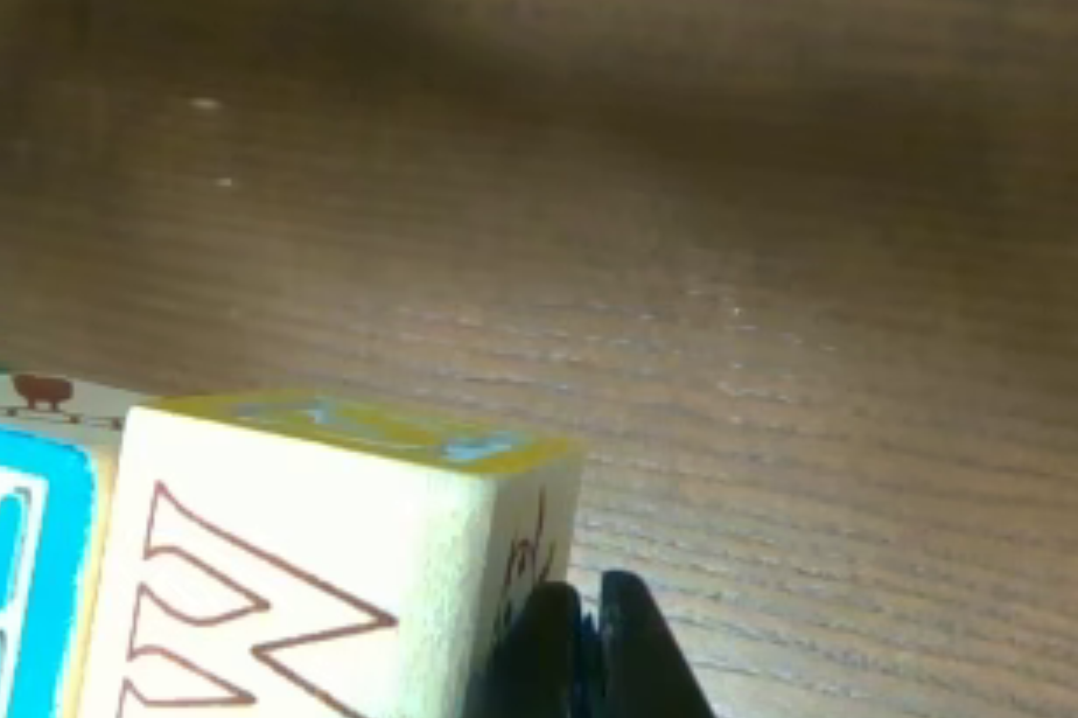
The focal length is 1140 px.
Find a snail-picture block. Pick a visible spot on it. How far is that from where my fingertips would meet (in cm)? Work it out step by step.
Where the fingertips would meet: pixel (554, 675), depth ≈ 9.5 cm
Snail-picture block: pixel (337, 530), depth ≈ 8.2 cm
Ahead = object depth − fingertip depth = 8.2 − 9.5 = -1.3 cm
Right of the fingertips ≈ -1.6 cm
Down from the fingertips ≈ -1.5 cm
Straight-line distance = √(ahead² + right² + down²) = √((-1.3)² + (-1.6)² + (-1.5)²) = 2.5 cm
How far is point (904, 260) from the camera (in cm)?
20.2
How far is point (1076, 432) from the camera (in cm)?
19.2
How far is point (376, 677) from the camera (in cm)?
8.1
